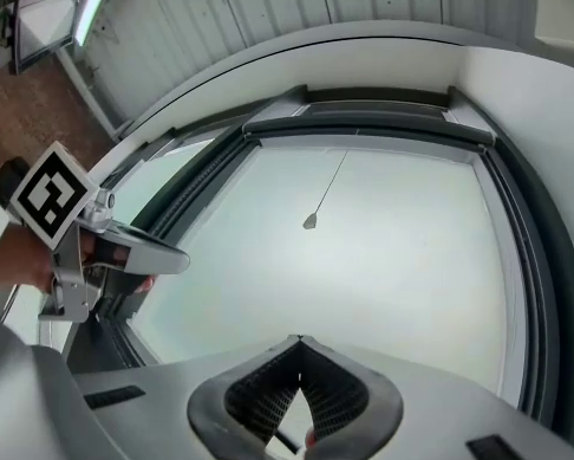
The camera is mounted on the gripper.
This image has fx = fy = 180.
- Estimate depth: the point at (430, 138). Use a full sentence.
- Along the camera's viewing axis, the point at (430, 138) is 383 millimetres out.
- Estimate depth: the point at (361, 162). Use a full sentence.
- Along the camera's viewing axis, the point at (361, 162) is 479 millimetres out.
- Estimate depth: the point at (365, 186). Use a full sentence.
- Along the camera's viewing axis, the point at (365, 186) is 415 millimetres out.
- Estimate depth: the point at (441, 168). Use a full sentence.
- Along the camera's viewing axis, the point at (441, 168) is 390 millimetres out.
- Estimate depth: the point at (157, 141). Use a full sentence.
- Along the camera's viewing axis, the point at (157, 141) is 1694 millimetres out.
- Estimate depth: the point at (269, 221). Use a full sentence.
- Along the camera's viewing axis, the point at (269, 221) is 422 millimetres out.
